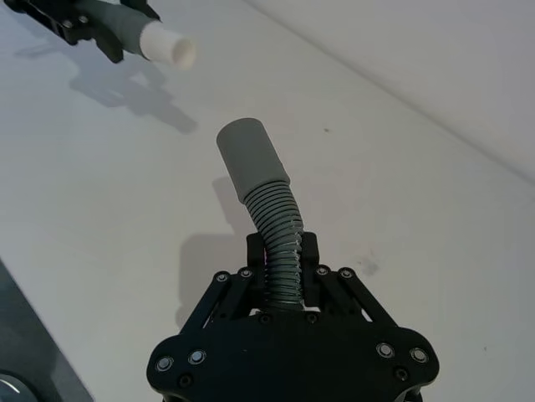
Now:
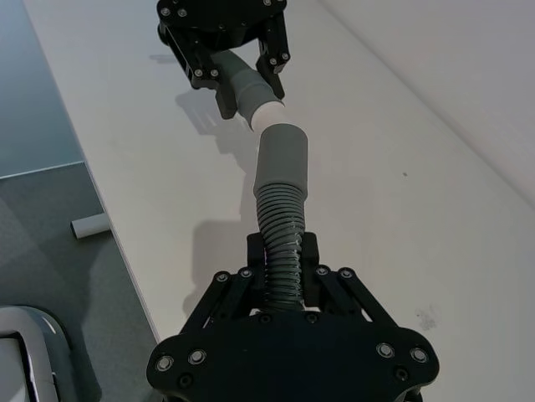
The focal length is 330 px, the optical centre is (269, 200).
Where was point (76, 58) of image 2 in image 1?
out of view
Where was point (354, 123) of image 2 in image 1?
[267, 89]
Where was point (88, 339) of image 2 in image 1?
[61, 388]
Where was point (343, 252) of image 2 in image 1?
hidden
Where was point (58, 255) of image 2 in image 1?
[7, 308]
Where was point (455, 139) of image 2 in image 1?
[371, 87]
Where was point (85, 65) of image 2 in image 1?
out of view
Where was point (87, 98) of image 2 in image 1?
out of view
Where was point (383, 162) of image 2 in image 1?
[303, 120]
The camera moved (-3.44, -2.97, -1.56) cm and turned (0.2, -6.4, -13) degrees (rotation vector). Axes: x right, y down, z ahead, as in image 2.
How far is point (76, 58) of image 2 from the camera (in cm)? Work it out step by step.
Match in image 1: out of view, so can't triangulate
Depth by eye ≈ 33.6 cm
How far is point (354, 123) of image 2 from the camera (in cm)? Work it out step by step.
Match in image 1: (267, 89)
Lens distortion: small
Corrected for the turn = (267, 89) rotated by (-0.2, 6.4, 13) degrees = (329, 96)
Disparity in y = 96 − 123 = -27 px
Pixels from centre = 96 − 200 = -104 px
Depth = (focal length × move down − pixels from centre × move ahead) ÷ disparity = (330 × (-2.97) − (-104) × (-1.56)) ÷ (-27) = (-980.1 − 162.24) ÷ (-27) = -1142.34 ÷ (-27) = 42.3 cm
